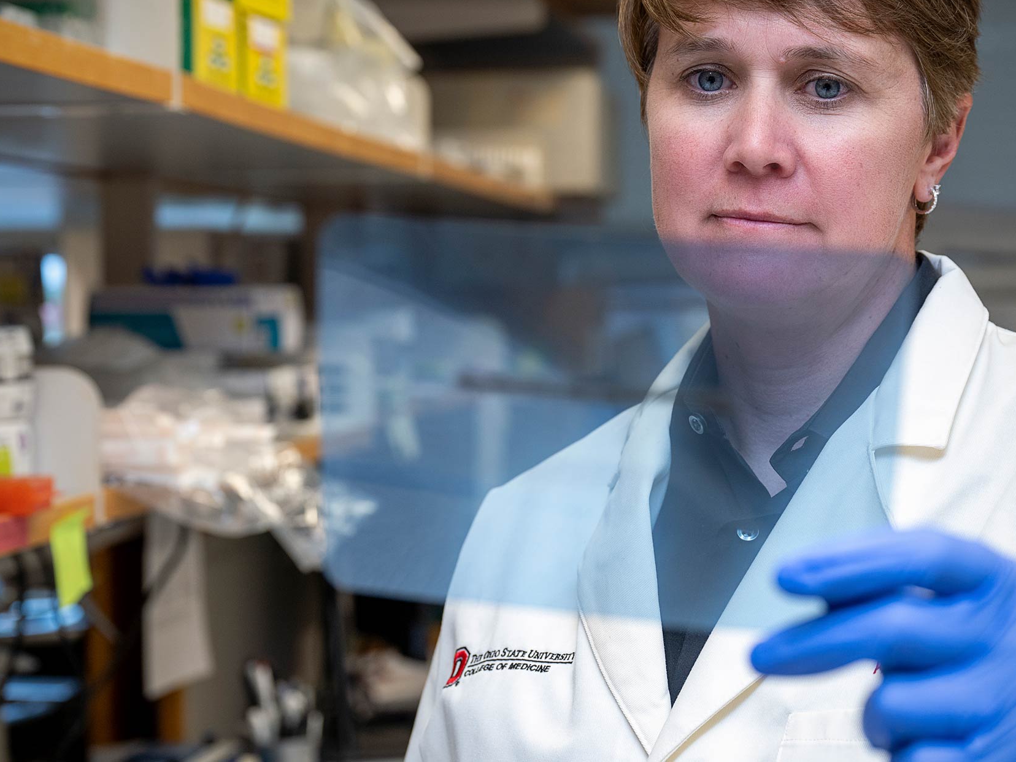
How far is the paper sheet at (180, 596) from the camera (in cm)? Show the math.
Opposite edges: (158, 514), (158, 698)
True size ≈ 33.6 cm
Apparent size = 698 - 514 = 184 px
Focal length ≈ 1080 px
Distance = focal length * true size / apparent size = 1080 * 33.6 / 184 = 197.2 cm
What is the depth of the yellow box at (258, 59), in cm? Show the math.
Opposite edges: (261, 15), (261, 102)
True size ≈ 12.6 cm
Apparent size = 102 - 15 = 87 px
Distance = focal length * true size / apparent size = 1080 * 12.6 / 87 = 156.4 cm
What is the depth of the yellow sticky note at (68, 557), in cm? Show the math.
Opposite edges: (67, 515), (75, 604)
True size ≈ 10.1 cm
Apparent size = sqrt((75 - 67)^2 + (604 - 515)^2) = 89 px
Distance = focal length * true size / apparent size = 1080 * 10.1 / 89 = 122.6 cm
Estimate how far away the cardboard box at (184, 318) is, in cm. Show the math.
Opposite edges: (89, 318), (305, 318)
True size ≈ 37.0 cm
Apparent size = 305 - 89 = 216 px
Distance = focal length * true size / apparent size = 1080 * 37.0 / 216 = 185.0 cm
